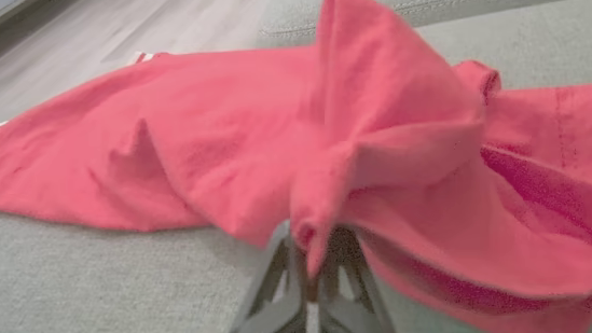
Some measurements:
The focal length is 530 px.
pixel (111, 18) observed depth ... 226.5cm
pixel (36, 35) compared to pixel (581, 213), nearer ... pixel (581, 213)
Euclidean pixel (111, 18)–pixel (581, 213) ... 235.7cm
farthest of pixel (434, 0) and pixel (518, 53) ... pixel (434, 0)
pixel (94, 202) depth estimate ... 26.6cm
